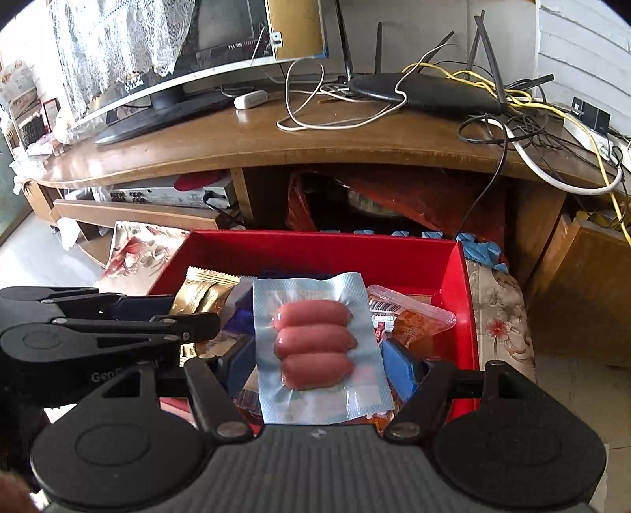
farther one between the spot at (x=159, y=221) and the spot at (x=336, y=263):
The spot at (x=159, y=221)
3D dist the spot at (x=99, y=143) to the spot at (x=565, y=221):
95.5 cm
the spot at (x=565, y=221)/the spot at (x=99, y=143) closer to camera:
The spot at (x=565, y=221)
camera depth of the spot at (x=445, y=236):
36.6 cm
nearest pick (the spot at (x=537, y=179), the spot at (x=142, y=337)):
The spot at (x=142, y=337)
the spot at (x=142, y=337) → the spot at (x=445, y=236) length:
36.4 cm
